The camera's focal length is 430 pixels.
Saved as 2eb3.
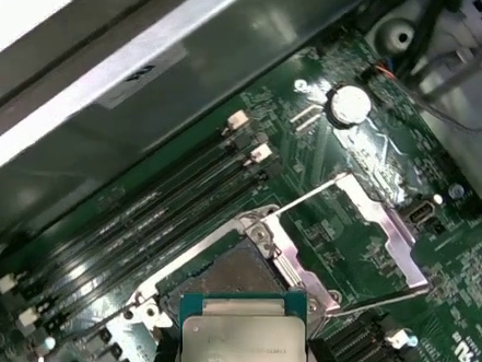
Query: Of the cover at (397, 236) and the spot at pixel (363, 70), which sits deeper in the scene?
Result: spot at pixel (363, 70)
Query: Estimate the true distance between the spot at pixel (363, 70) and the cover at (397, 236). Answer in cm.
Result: 9.9
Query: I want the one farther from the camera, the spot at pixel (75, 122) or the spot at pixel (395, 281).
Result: spot at pixel (395, 281)
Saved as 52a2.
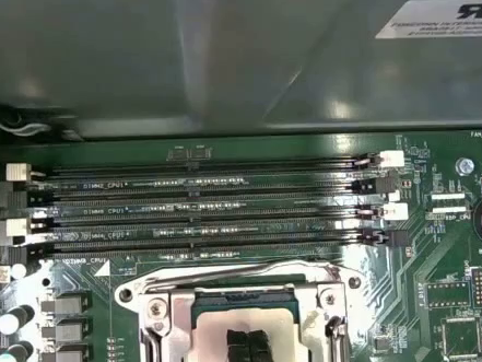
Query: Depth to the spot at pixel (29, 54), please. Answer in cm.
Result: 9.3
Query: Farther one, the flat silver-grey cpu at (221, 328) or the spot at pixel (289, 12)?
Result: flat silver-grey cpu at (221, 328)
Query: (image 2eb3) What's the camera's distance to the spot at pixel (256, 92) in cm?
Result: 23.5
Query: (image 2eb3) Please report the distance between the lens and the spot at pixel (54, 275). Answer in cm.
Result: 22.6
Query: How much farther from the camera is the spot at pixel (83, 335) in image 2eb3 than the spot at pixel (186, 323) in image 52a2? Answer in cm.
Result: 5.9
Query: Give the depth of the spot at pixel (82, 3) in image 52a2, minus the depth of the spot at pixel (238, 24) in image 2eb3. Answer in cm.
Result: -6.9
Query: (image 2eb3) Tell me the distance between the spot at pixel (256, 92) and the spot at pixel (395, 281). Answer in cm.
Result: 12.6
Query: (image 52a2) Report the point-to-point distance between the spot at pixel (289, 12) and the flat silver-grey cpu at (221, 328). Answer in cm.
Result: 13.1
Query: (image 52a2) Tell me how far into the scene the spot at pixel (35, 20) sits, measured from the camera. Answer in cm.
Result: 7.6
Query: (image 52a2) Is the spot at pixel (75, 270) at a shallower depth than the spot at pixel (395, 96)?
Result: No
